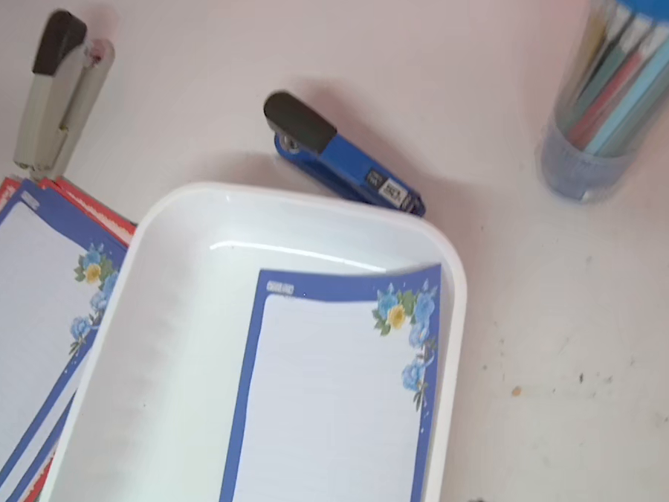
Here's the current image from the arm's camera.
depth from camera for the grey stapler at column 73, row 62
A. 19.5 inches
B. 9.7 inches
A
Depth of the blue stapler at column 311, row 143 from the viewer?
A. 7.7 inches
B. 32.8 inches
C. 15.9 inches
C
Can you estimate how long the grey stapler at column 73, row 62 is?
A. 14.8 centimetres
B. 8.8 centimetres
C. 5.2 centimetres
A
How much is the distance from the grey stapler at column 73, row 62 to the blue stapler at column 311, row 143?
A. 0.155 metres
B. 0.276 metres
B
